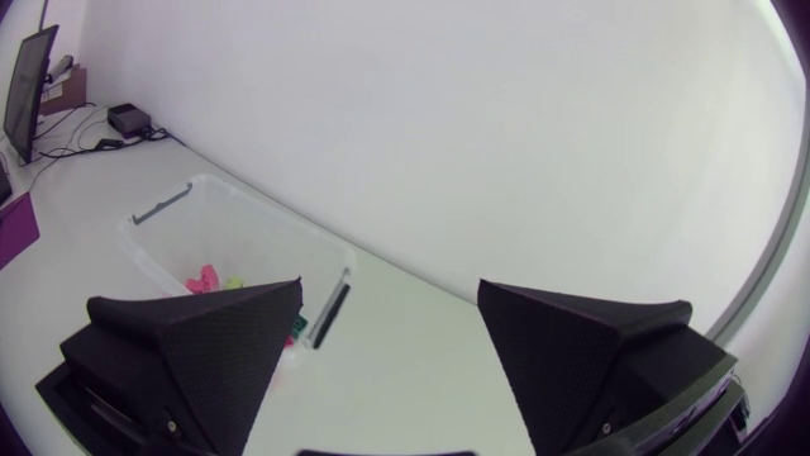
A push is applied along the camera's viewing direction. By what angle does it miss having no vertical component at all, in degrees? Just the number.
31
